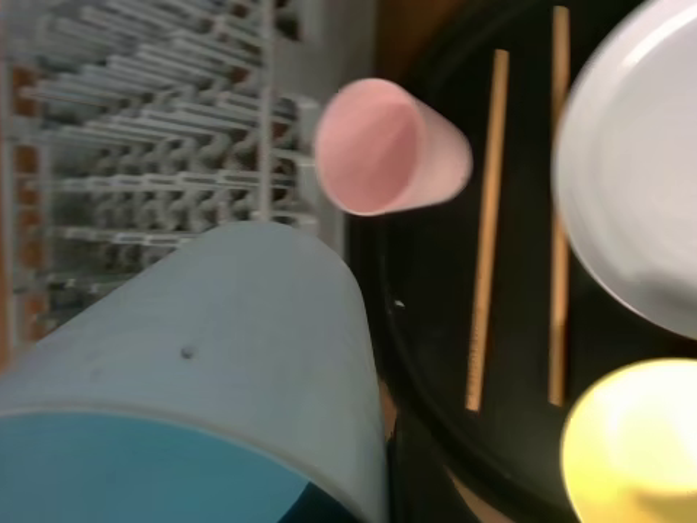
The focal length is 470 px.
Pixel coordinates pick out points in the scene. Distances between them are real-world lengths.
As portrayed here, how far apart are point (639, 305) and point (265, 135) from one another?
0.242m

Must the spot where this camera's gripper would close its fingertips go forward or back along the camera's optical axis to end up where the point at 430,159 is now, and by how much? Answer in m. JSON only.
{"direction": "forward", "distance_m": 0.166}

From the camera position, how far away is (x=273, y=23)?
302mm

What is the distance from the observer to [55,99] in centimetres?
62.7

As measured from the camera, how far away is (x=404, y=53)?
0.345 metres

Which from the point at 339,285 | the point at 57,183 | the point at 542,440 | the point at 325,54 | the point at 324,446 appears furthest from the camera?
the point at 57,183

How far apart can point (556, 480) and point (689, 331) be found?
0.417ft

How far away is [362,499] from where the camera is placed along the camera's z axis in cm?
6.3

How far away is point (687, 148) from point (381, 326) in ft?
0.750

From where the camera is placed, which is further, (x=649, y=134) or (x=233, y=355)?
(x=649, y=134)

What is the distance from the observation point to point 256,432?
0.210ft

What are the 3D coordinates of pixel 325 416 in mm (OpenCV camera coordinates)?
(-3, 24, 74)

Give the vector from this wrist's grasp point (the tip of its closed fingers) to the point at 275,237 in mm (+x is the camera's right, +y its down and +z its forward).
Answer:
(-25, -41, 29)

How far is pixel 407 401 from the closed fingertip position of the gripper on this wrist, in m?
0.269

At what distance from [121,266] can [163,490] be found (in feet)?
1.829

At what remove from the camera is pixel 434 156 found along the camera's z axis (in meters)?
0.266

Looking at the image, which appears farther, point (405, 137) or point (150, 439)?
point (405, 137)

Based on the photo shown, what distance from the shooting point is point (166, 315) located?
0.080 meters

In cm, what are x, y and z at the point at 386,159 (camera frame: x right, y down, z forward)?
(2.3, -6.0, 27.7)

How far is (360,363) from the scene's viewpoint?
9.6 centimetres

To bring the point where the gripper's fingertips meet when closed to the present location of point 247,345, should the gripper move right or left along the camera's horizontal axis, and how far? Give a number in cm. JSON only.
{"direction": "left", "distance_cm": 2.3}

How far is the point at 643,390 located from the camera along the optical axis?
245mm

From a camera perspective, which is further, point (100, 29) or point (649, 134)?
point (100, 29)

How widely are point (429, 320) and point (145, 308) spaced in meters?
0.282

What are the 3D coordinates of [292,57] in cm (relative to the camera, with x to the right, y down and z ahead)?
(-3.6, -13.3, 31.0)

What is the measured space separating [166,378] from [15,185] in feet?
2.231

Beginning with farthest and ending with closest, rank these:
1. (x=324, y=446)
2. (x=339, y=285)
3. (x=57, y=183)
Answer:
(x=57, y=183)
(x=339, y=285)
(x=324, y=446)
